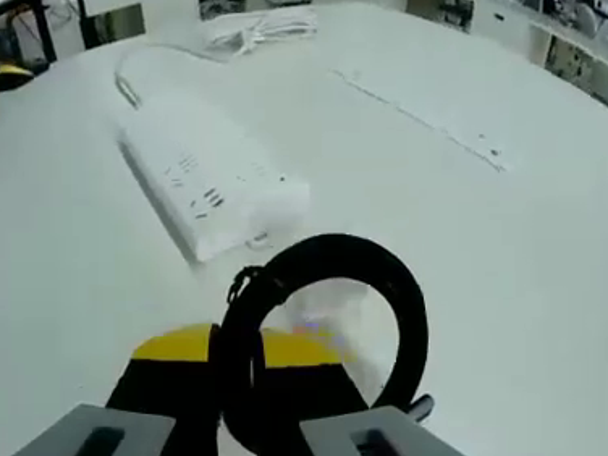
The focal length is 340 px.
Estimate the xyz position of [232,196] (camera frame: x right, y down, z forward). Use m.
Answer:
(-0.048, -0.021, 0.223)

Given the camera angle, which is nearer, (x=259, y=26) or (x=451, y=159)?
(x=451, y=159)

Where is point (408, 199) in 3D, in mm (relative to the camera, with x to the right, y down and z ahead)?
(89, -22, 281)

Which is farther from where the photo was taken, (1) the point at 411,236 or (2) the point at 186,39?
(2) the point at 186,39

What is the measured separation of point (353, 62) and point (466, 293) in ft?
1.358

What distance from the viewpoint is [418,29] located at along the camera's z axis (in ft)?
2.329

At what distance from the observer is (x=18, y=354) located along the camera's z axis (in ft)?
0.520

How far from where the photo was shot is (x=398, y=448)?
5.6 centimetres

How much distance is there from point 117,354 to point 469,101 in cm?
50.8

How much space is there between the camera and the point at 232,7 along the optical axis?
3567 millimetres

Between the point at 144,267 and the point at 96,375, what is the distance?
8.5 centimetres

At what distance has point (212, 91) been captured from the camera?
15.81 inches

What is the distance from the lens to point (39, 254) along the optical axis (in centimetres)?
21.6

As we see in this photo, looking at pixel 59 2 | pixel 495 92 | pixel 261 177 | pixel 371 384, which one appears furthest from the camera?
pixel 59 2

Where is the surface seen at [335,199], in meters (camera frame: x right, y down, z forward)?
(0.026, -0.022, 0.276)

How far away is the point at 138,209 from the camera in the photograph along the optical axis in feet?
0.833

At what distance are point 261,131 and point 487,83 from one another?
1.408ft

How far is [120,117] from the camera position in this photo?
35.8cm

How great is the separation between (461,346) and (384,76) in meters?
0.402

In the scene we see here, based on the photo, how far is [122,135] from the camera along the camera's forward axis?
0.329 meters

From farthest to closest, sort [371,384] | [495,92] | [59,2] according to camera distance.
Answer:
[59,2] → [495,92] → [371,384]

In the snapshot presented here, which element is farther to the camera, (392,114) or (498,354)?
(392,114)

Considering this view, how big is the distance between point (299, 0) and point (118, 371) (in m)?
3.396
